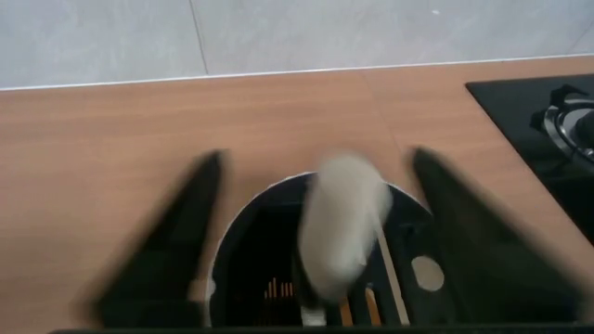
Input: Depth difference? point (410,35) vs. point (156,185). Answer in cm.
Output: 15.1 cm
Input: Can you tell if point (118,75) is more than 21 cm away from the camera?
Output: Yes
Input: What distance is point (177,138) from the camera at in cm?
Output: 42.5 cm
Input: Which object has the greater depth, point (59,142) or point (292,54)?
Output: Point (292,54)
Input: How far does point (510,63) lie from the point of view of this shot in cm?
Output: 58.8 cm
